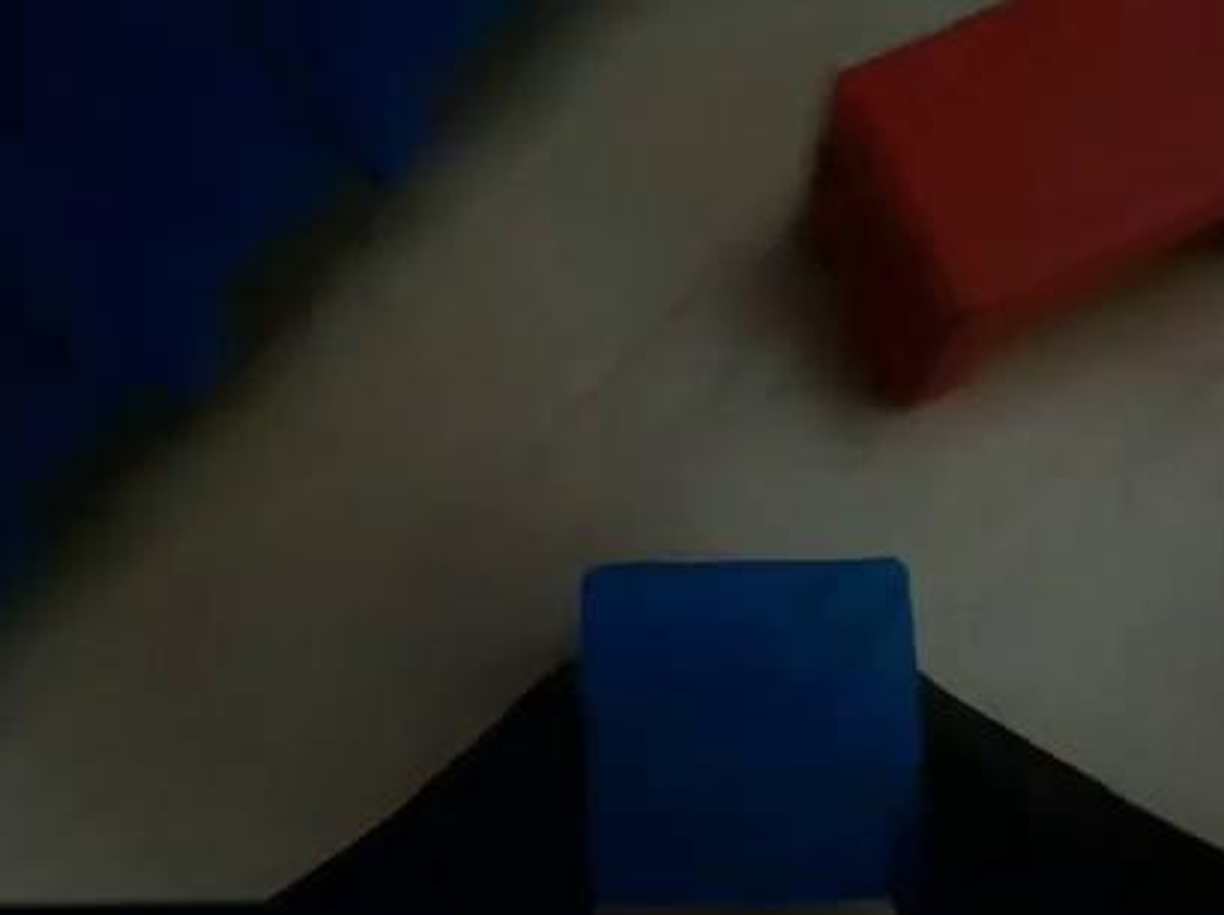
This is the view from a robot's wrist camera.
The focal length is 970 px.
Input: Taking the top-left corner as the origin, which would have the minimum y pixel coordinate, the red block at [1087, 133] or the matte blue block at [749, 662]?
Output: the red block
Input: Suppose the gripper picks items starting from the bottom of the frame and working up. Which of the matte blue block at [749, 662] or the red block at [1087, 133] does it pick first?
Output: the matte blue block
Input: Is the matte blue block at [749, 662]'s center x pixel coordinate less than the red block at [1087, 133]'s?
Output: yes
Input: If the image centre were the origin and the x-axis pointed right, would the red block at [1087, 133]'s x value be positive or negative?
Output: positive
